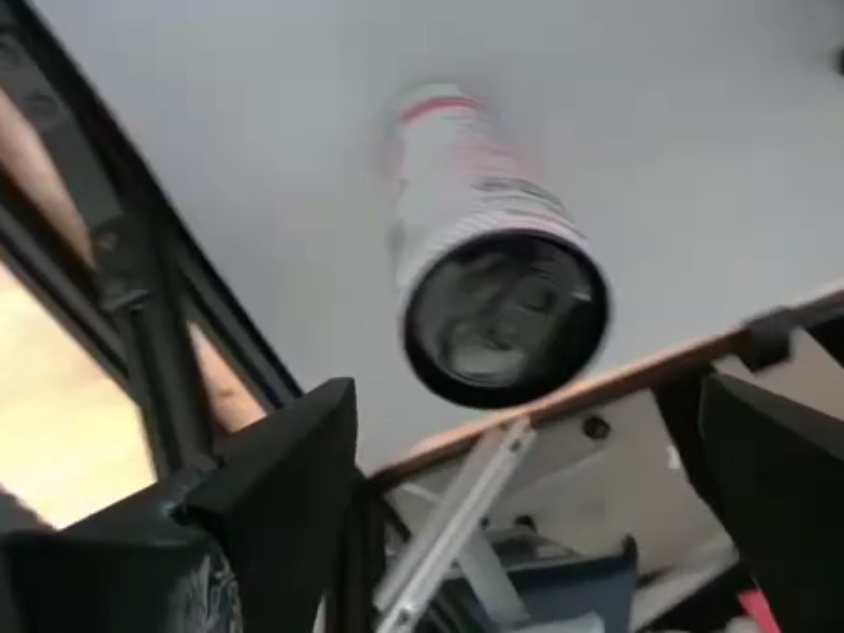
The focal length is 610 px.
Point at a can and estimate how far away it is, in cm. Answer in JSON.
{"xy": [503, 294], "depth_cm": 15.0}
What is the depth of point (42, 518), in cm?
37.5
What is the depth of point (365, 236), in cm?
29.3
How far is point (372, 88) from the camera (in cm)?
26.2
